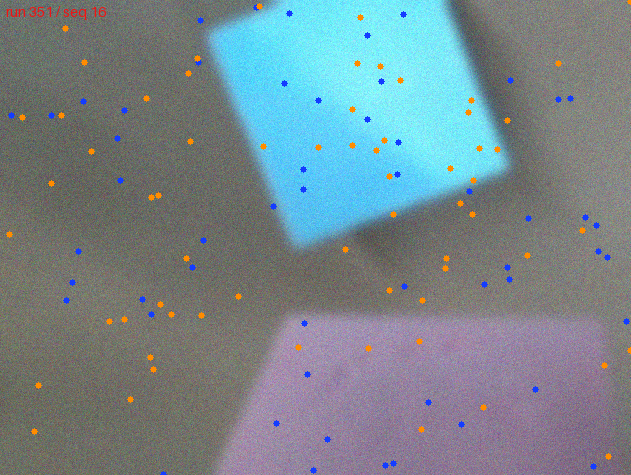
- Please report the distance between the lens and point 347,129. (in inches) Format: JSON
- {"result_in": 9.4}
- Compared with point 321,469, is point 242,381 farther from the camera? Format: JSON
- {"result": true}
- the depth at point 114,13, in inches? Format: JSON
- {"result_in": 11.8}
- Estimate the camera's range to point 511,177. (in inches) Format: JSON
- {"result_in": 11.4}
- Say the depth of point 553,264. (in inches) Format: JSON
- {"result_in": 11.5}
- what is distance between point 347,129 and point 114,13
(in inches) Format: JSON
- {"result_in": 4.0}
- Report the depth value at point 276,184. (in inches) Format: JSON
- {"result_in": 9.6}
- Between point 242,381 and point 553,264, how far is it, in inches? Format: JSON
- {"result_in": 4.3}
